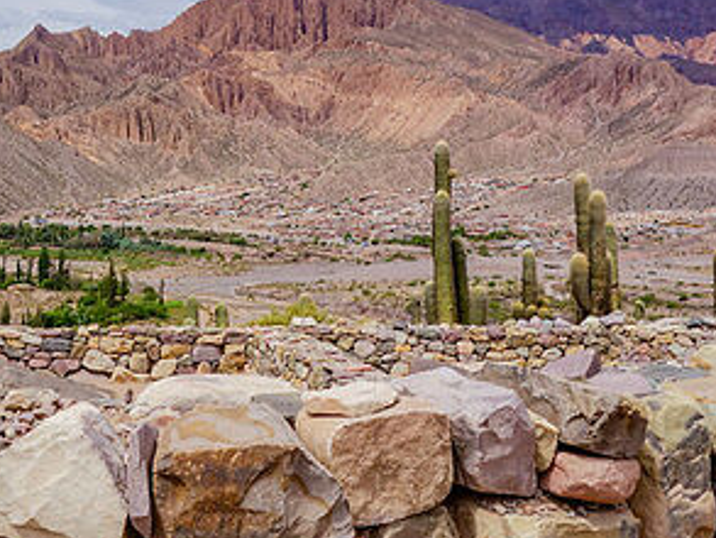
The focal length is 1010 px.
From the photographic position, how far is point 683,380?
5.28 metres

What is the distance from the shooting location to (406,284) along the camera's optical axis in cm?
4359

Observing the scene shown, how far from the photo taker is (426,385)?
465 cm

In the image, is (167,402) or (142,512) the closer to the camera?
(142,512)

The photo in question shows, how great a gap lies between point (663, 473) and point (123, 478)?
2293mm

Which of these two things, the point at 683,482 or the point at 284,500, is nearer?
the point at 284,500

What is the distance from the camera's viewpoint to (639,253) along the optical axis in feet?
188

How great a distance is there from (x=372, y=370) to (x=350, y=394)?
7.54 meters

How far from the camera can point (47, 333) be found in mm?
12291

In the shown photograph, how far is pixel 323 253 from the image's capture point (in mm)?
60965

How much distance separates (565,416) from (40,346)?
9092 millimetres

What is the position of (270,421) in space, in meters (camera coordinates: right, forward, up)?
(-0.34, 3.90, -0.58)

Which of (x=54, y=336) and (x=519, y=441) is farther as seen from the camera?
(x=54, y=336)

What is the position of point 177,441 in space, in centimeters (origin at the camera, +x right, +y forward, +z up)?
(-66, 368, -63)

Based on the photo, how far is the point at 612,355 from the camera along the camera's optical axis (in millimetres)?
13536

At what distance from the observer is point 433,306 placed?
22450 millimetres

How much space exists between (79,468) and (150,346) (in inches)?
348

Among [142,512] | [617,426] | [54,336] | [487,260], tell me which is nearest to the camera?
[142,512]

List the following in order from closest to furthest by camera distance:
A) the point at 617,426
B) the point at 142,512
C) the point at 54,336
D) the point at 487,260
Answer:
1. the point at 142,512
2. the point at 617,426
3. the point at 54,336
4. the point at 487,260

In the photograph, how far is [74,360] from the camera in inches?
478

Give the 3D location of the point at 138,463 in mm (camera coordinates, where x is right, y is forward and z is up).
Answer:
(-804, 3671, -706)

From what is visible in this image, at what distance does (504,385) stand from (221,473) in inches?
61.6

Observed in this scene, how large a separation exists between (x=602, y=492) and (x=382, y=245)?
2432 inches
